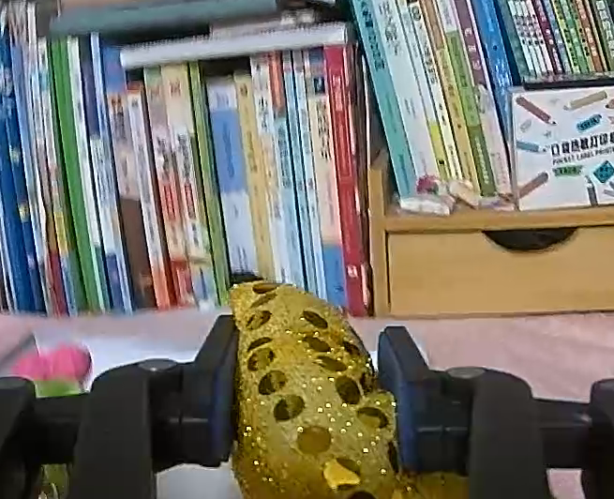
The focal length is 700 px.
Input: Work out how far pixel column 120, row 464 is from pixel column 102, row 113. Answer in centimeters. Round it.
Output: 57 centimetres
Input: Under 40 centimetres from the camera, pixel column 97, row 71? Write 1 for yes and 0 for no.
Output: 0
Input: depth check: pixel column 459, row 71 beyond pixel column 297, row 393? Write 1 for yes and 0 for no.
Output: 1
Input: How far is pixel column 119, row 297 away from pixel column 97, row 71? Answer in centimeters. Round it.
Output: 21 centimetres
